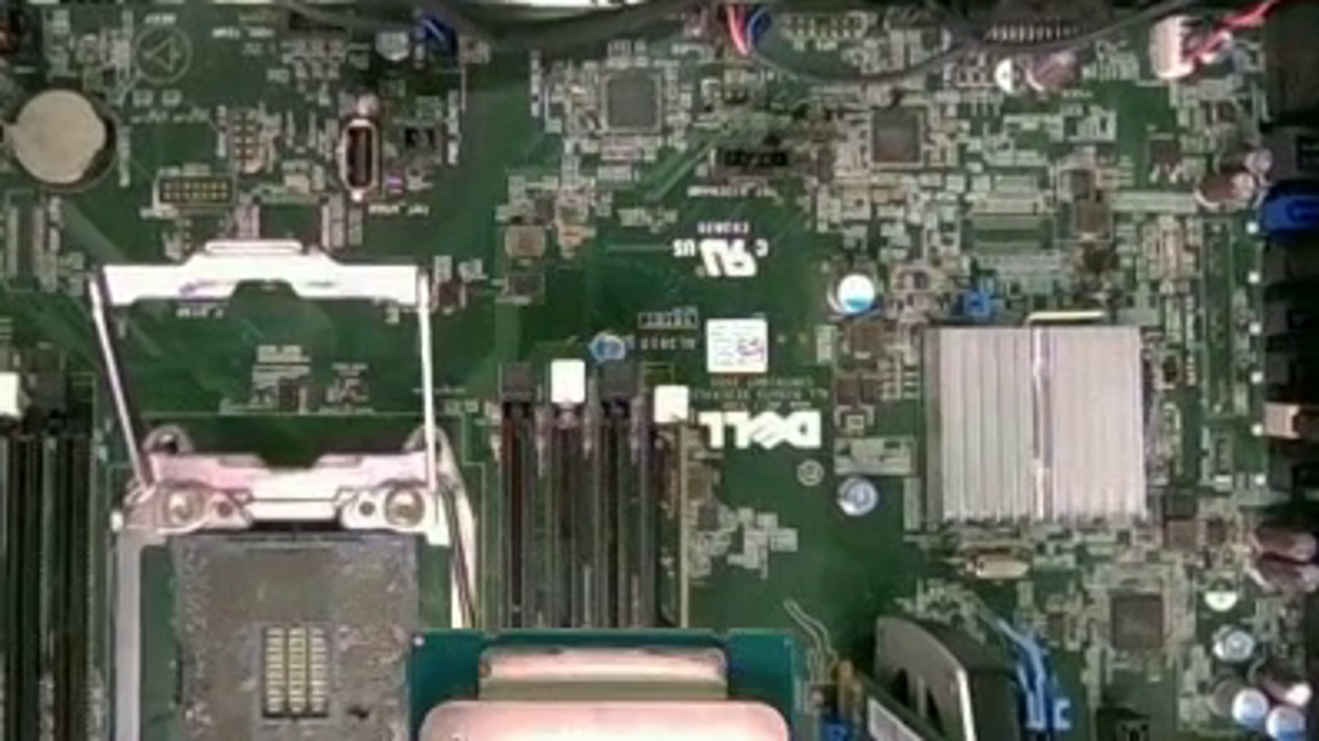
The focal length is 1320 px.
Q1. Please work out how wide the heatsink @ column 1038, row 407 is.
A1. Somewhere near 46 millimeters.

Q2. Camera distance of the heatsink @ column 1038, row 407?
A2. Looks like 280 millimeters.

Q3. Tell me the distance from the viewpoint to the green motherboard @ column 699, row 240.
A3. Roughly 288 millimeters from the viewpoint.

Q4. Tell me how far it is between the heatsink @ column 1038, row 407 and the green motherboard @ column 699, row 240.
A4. Approximately 80 millimeters.

